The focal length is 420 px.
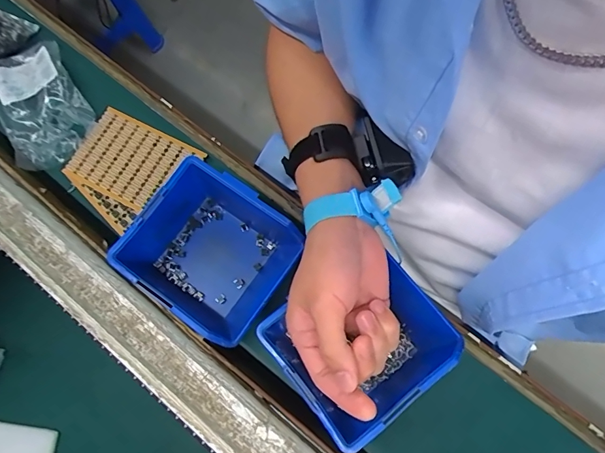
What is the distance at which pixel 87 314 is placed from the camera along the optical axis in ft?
1.129

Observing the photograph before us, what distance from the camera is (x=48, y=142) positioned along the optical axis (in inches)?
17.50

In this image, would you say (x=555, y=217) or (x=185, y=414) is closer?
(x=555, y=217)

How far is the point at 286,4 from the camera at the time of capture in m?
0.349

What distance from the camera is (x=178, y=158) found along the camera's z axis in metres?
0.443

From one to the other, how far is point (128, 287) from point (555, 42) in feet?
1.079

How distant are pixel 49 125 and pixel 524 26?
0.446 metres

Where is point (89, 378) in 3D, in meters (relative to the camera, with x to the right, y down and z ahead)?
(-0.235, 0.167, 0.458)

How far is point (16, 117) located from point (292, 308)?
0.376 metres

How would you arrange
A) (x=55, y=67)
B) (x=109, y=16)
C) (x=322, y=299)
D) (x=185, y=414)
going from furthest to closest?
1. (x=109, y=16)
2. (x=55, y=67)
3. (x=185, y=414)
4. (x=322, y=299)

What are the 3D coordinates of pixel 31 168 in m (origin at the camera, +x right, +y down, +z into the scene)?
(-0.285, -0.060, 0.435)

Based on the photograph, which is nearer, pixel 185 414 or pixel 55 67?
pixel 185 414

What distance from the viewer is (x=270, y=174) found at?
495 millimetres

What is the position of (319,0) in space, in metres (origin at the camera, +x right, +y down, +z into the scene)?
(0.011, -0.154, 0.291)

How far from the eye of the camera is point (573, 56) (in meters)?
0.196

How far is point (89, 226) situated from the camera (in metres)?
0.384

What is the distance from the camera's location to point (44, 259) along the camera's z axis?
35.6cm

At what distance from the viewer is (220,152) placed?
0.444 metres

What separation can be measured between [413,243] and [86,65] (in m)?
0.387

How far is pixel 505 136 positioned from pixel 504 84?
33 millimetres

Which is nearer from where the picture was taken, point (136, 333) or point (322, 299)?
point (322, 299)

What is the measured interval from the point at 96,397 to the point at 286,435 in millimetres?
252

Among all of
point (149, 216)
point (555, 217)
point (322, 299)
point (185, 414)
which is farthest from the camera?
point (149, 216)
